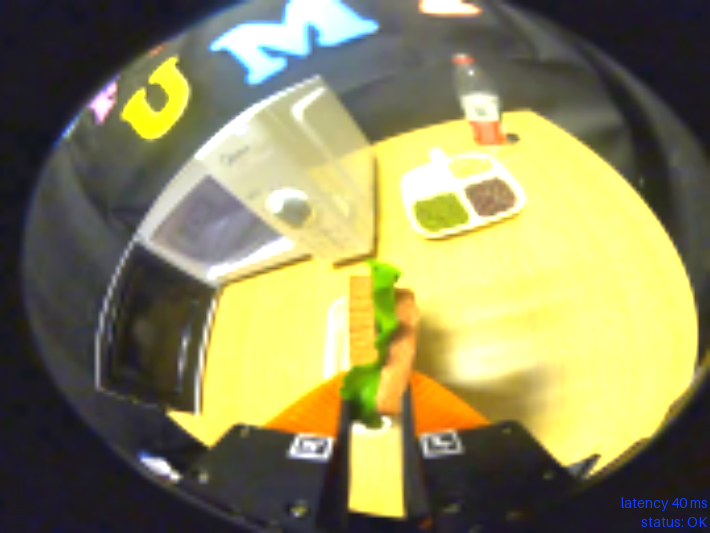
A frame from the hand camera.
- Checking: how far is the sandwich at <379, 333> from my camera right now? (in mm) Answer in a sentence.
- It's about 114 mm away.
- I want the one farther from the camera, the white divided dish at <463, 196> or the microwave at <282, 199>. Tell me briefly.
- Looks like the white divided dish.
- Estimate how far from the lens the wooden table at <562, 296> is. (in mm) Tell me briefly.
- Maybe 168 mm.
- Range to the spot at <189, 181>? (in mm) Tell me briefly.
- 218 mm from the camera.
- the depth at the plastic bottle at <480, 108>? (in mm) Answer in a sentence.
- It's 215 mm away.
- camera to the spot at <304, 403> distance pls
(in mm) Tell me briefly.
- Depth: 94 mm.
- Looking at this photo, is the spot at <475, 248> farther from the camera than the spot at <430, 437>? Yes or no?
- Yes.
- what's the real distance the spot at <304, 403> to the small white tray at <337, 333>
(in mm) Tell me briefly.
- Roughly 149 mm in a straight line.
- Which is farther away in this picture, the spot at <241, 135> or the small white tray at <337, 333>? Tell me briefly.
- Farther: the small white tray at <337, 333>
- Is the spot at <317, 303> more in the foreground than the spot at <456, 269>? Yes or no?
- No.
